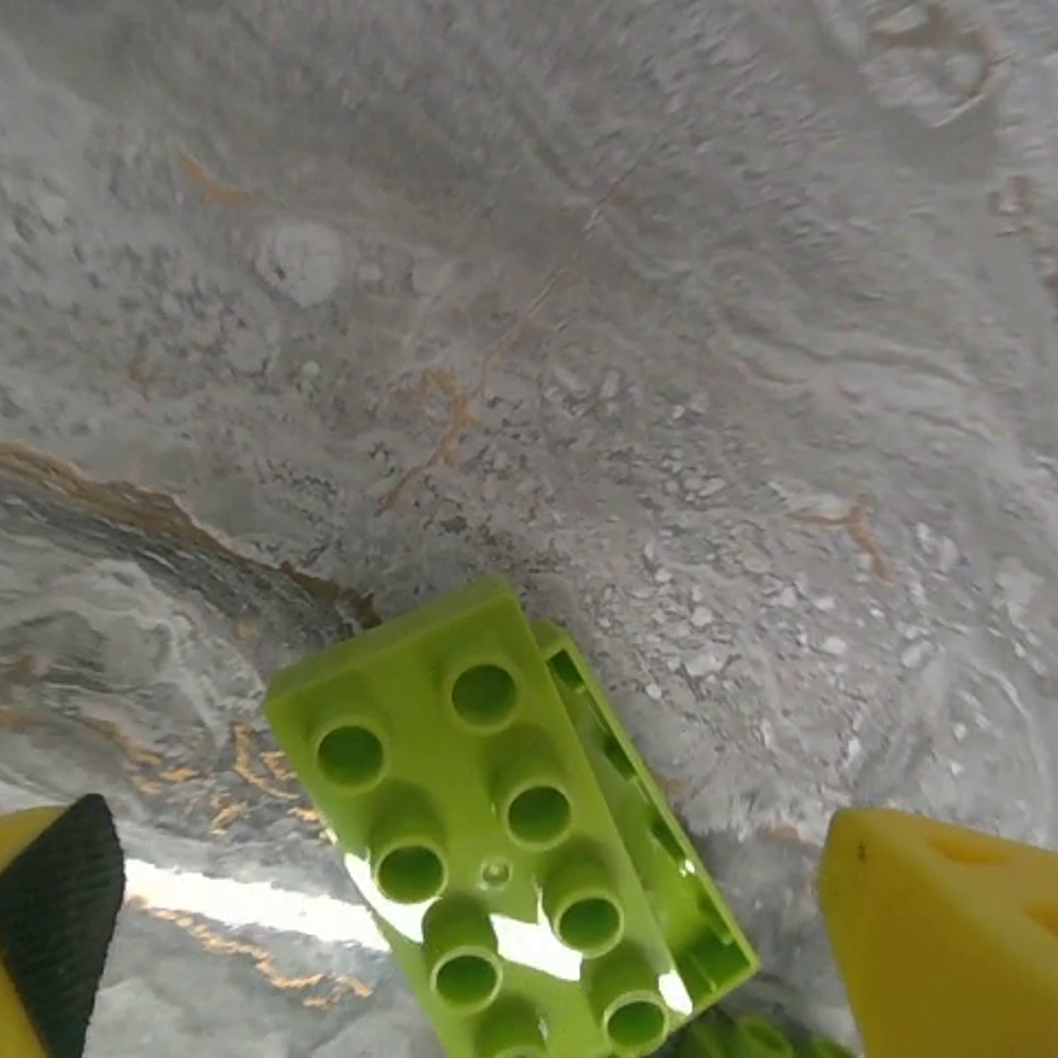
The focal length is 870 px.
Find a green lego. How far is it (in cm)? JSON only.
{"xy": [554, 920], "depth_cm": 10.1}
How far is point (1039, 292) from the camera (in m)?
0.13
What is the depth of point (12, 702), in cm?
11.1
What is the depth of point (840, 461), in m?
0.13
